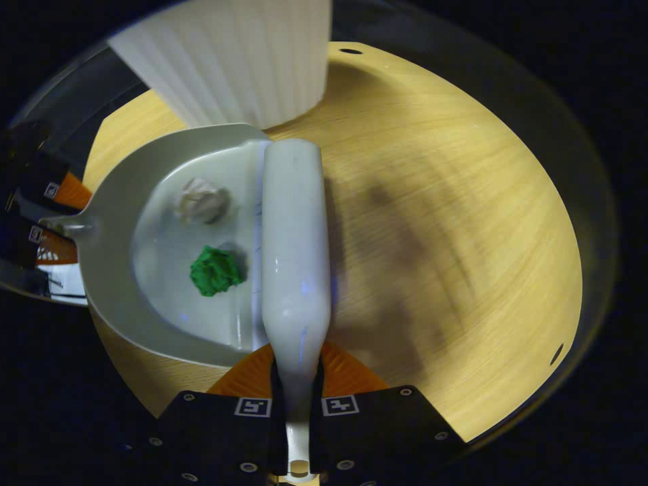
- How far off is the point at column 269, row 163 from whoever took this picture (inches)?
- 4.7 in or so.
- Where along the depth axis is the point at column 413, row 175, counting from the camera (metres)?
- The depth is 0.206 m.
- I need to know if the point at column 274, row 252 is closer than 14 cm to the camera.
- Yes
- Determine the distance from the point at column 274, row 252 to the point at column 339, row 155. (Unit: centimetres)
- Somewhere around 15.9 cm.
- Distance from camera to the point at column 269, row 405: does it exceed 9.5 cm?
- No
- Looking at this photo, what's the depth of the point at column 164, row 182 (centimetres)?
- The depth is 19.6 cm.
